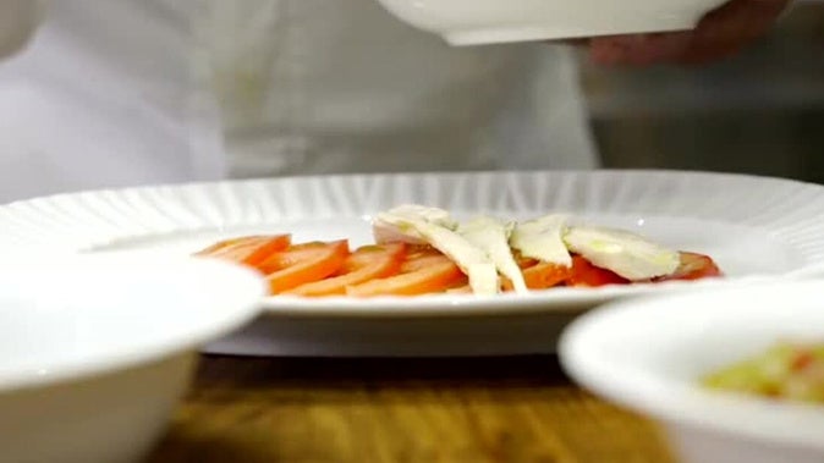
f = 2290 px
[request] Does the sliced tomato arrangement fall at a range of less than 78 inches from the camera? Answer in JSON.
[reply] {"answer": true}
[request] Distance from camera to pixel column 202, row 111 minus distance to pixel column 800, row 196: what is it, in inches? Answer in JSON.
[reply] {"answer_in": 12.5}
[request] How far does the camera sit from the tomato slice near column 357, row 270, in inches? Answer in JSON.
[reply] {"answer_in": 34.0}
